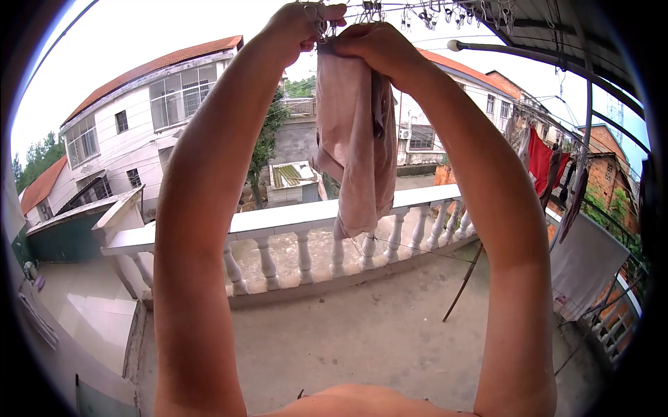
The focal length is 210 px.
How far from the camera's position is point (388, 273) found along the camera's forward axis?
1850mm

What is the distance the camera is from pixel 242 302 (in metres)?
1.50

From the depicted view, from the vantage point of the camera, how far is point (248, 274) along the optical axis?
561.9cm

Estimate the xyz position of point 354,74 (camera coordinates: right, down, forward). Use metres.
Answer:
(0.029, -0.159, 0.218)

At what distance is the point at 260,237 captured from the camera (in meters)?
1.27

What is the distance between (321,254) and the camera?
620.4cm

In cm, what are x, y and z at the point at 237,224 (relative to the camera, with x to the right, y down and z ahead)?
(-56.1, 9.9, 121.0)

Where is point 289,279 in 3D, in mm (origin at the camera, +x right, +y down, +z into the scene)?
(-317, 550, 1574)

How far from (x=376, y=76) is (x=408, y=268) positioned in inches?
79.24

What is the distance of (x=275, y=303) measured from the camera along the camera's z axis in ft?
5.15

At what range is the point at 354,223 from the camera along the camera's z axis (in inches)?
11.41

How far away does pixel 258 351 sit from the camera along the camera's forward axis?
3.981 ft

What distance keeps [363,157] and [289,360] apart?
4.810ft

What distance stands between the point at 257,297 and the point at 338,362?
79.6 cm

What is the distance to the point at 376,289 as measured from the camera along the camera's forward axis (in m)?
1.74
